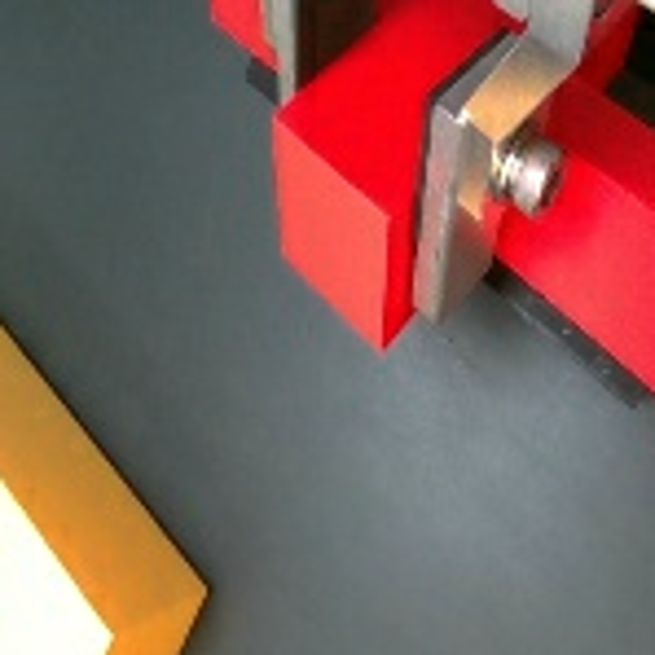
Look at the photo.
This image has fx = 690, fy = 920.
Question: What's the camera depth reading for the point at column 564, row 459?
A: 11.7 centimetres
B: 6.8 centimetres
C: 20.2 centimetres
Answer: C

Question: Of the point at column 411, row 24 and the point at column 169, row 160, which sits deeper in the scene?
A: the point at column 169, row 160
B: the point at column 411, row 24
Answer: A

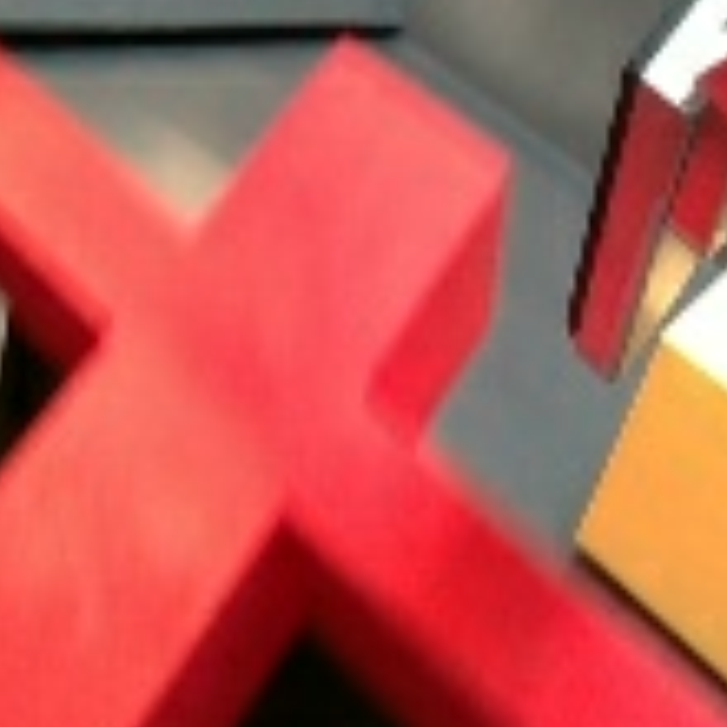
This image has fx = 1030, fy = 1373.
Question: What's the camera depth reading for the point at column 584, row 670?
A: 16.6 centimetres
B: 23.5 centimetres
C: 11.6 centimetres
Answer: C

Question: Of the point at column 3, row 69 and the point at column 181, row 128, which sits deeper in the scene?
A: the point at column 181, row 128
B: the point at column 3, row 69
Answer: A

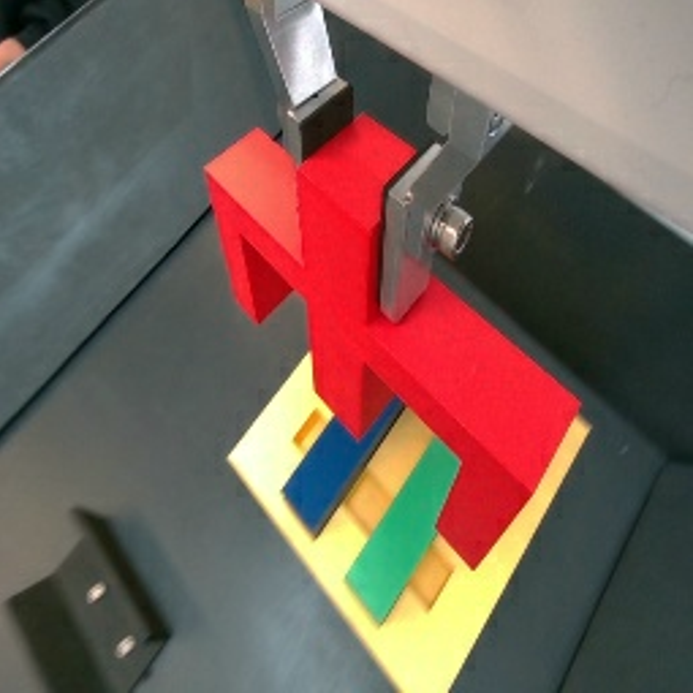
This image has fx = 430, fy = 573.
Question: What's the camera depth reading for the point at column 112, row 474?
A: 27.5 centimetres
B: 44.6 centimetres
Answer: B

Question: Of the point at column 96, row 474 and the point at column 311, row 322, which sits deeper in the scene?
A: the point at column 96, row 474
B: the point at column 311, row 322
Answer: A

